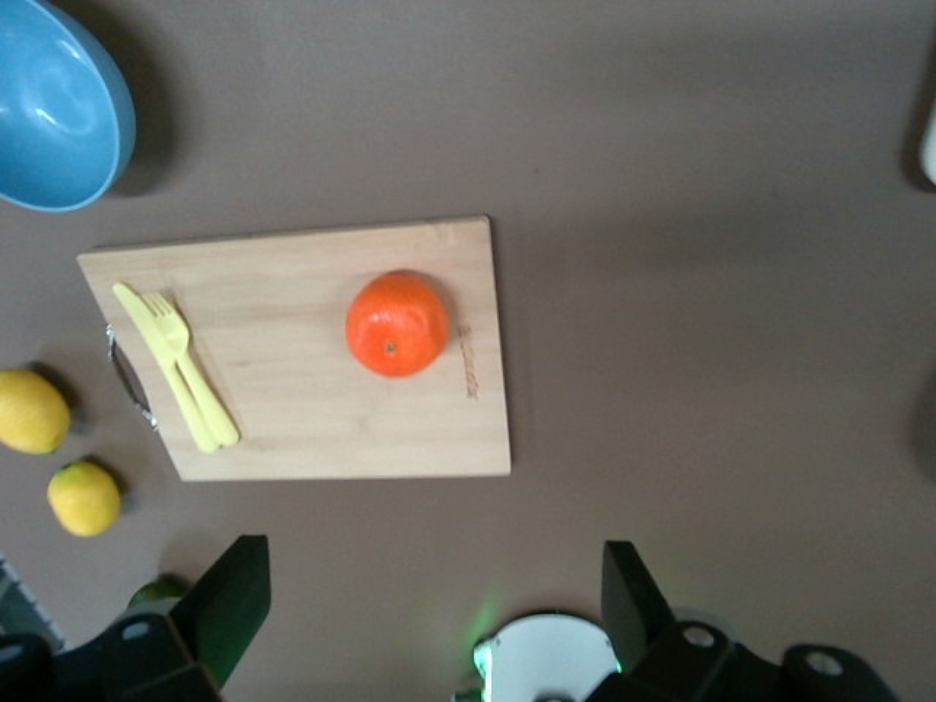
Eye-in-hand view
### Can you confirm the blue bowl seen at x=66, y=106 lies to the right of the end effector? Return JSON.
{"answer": false}

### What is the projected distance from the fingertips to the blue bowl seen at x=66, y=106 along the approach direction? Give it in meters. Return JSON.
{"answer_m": 0.247}

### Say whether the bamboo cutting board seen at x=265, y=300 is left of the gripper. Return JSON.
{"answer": true}

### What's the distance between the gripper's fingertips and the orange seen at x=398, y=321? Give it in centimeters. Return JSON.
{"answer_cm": 24.8}

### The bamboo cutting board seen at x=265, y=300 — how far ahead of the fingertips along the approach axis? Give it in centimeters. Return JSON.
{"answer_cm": 30.1}

